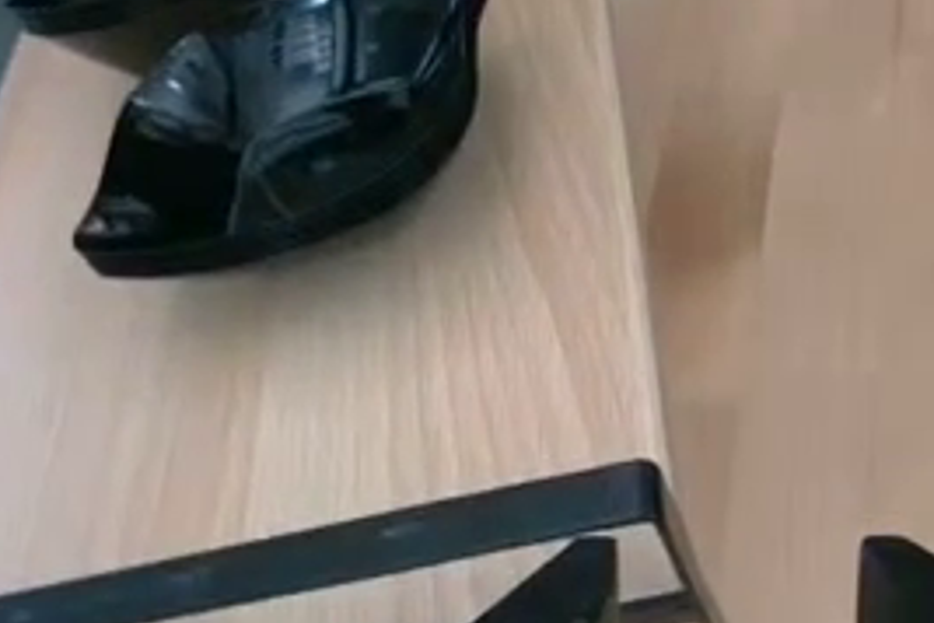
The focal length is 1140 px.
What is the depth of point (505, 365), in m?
0.24
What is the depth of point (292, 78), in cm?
26.7
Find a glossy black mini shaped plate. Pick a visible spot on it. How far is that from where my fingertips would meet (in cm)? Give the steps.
Where the fingertips would meet: pixel (719, 595), depth: about 11.0 cm
Glossy black mini shaped plate: pixel (299, 117), depth: about 26.4 cm
Forward = object depth - fingertip depth = 26.4 - 11.0 = 15.4 cm
Right of the fingertips: about -8.4 cm
Down from the fingertips: about -8.4 cm
Straight-line distance = sqrt(forward^2 + right^2 + down^2) = sqrt(15.4^2 + (-8.4)^2 + (-8.4)^2) = 19.4 cm
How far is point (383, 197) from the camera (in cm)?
24.8
